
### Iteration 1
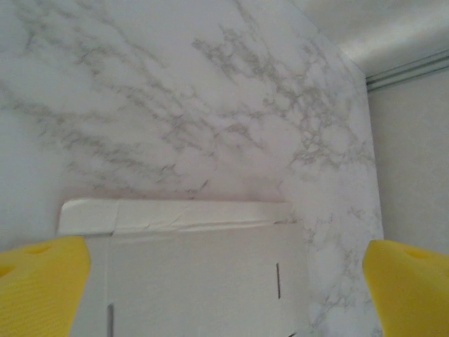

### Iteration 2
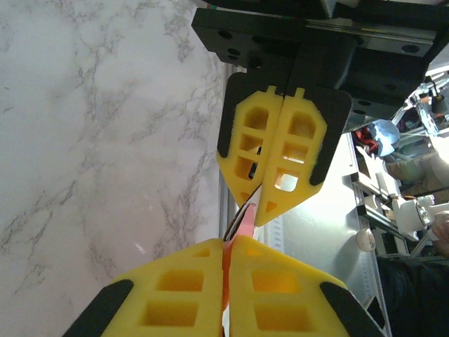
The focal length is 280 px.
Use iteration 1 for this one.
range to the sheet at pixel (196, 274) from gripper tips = 16 centimetres
